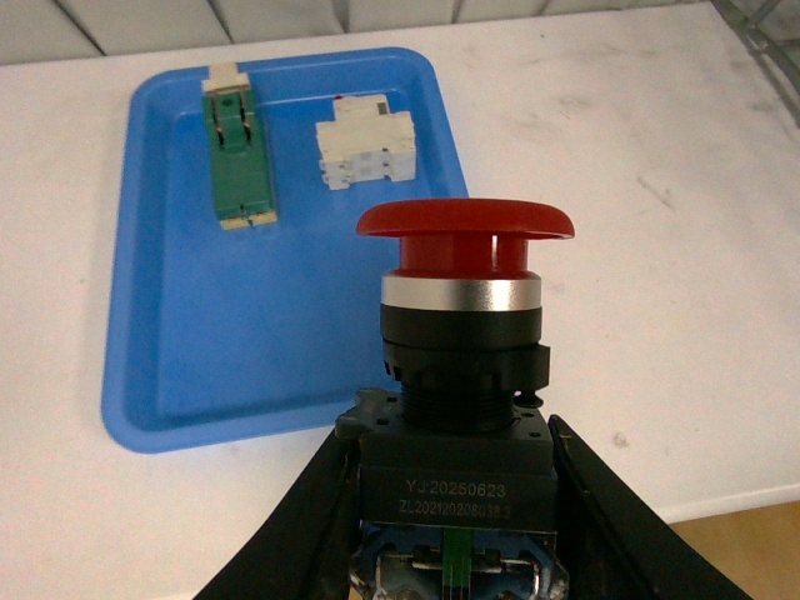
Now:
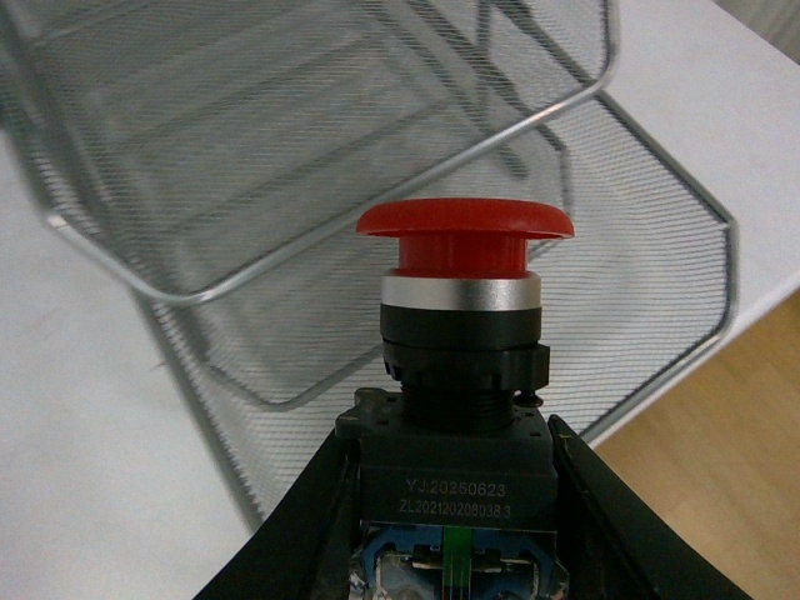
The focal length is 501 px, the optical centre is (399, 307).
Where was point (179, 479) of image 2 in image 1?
[574, 341]
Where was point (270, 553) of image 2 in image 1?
on the gripper
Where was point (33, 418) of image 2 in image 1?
hidden
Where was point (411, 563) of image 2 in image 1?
moved
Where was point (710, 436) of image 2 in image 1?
out of view
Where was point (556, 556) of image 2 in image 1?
on the gripper
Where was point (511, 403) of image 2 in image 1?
on the gripper
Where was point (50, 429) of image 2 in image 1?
hidden
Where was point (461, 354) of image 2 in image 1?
moved
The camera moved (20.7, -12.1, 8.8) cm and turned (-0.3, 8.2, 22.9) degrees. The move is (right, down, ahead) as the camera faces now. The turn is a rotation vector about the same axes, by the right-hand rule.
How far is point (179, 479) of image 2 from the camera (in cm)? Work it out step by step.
Same point in image 1: (574, 341)
Lens distortion: small
Corrected for the turn = (574, 341) rotated by (0.3, -8.2, -22.9) degrees = (498, 283)
Disparity in x = 498 - 179 = 319 px
Pixels from centre = 498 - 399 = 99 px
Depth = (focal length * move right - pixels from centre * move ahead) / disparity = (501 * 20.7 - 99 * 8.8) / 319 = (10370.7 - 871.2) / 319 = 9499.5 / 319 = 29.8 cm
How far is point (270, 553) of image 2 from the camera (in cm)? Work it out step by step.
Same point in image 1: it moves with the camera, so can't triangulate
Depth by eye: about 6.5 cm
